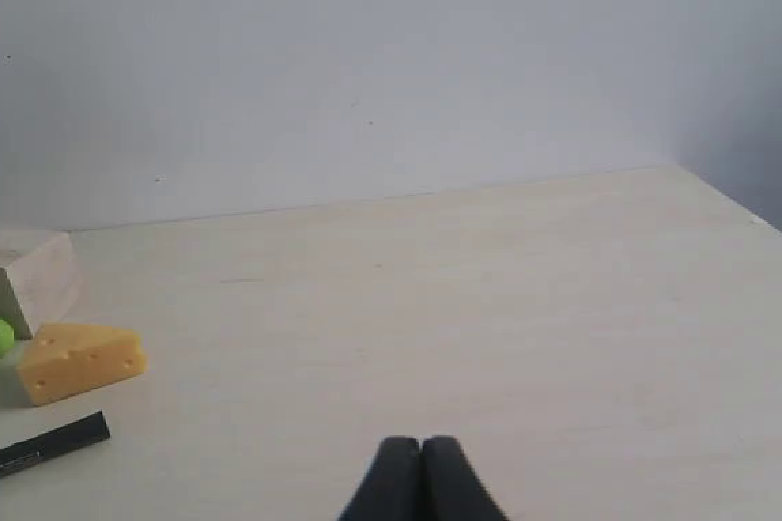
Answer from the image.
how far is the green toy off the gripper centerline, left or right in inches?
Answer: 11.0 inches to the left.
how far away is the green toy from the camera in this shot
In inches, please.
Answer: 18.4 inches.
